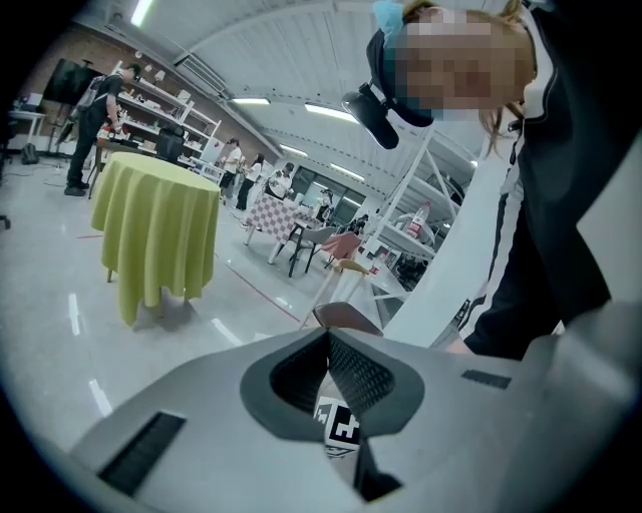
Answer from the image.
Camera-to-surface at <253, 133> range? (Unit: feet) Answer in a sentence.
The depth is 13 ft.
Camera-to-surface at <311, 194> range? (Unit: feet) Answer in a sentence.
The depth is 16 ft.
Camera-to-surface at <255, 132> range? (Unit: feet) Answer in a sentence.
The depth is 13 ft.
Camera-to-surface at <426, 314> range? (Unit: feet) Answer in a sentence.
The depth is 3 ft.
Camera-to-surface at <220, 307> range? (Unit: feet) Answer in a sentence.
The depth is 3 ft.
